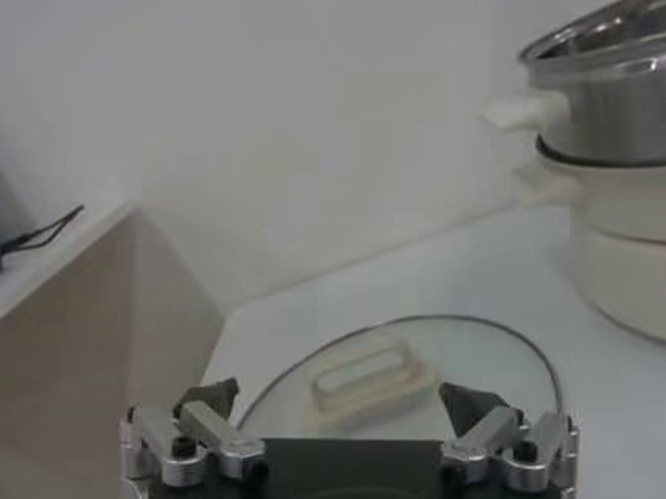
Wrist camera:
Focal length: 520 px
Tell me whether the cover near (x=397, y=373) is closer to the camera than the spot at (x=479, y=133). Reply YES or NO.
YES
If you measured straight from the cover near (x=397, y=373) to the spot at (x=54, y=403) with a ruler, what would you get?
Straight line: 70.6 cm.
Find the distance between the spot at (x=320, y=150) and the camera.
Roughly 69.0 cm from the viewpoint.
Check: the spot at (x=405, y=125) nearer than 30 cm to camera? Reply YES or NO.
NO
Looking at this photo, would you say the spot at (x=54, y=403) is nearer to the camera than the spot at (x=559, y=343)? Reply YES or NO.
NO
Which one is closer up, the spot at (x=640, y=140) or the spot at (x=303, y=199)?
That's the spot at (x=640, y=140).
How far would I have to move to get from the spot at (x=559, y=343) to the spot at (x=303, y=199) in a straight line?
Approximately 39.6 cm.
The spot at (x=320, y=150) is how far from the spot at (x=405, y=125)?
Approximately 11.5 cm.
